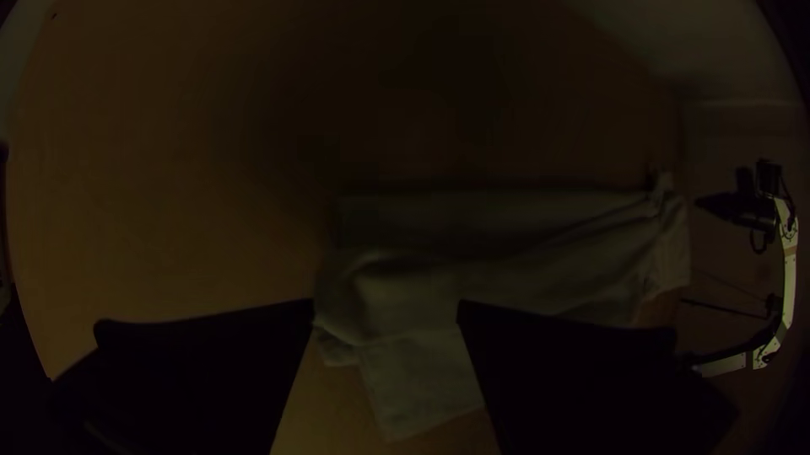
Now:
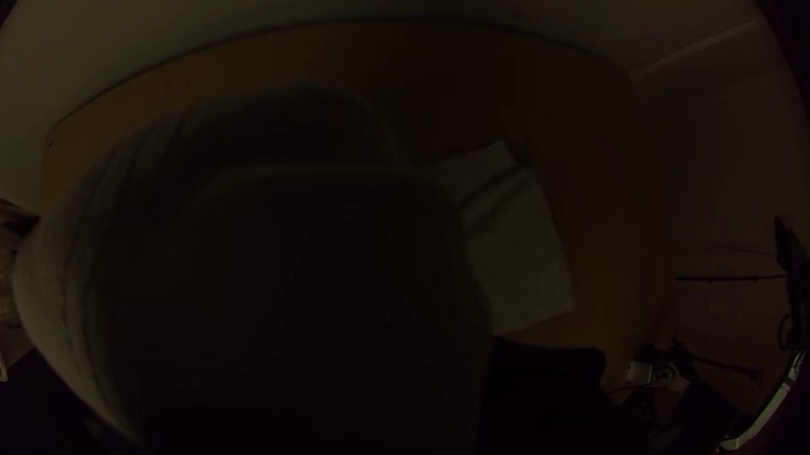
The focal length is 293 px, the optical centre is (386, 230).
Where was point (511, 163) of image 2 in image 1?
[634, 175]
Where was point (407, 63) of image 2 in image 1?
[580, 50]
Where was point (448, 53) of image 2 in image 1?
[600, 53]
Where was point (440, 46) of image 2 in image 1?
[595, 43]
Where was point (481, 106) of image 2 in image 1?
[621, 114]
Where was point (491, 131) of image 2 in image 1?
[626, 141]
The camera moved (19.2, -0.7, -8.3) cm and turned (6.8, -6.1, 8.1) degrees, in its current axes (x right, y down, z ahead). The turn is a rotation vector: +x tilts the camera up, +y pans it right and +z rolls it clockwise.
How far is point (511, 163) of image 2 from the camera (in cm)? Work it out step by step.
In image 1: (634, 175)
Lens distortion: too large to triangulate
Estimated depth ~ 33.6 cm
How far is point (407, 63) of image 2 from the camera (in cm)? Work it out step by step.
In image 1: (580, 50)
Lens distortion: too large to triangulate
Estimated depth ~ 31.5 cm
